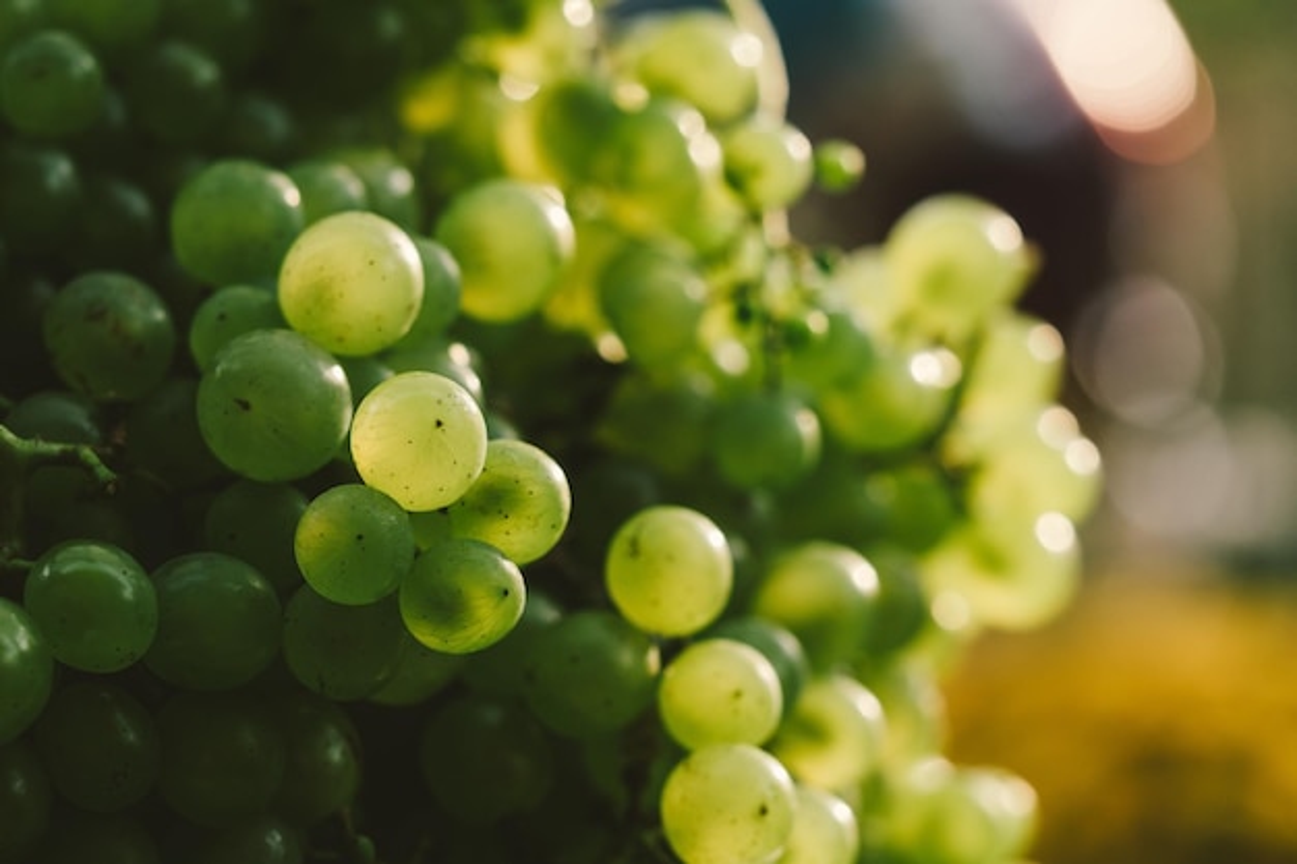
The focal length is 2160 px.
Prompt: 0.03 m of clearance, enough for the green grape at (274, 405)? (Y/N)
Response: Y

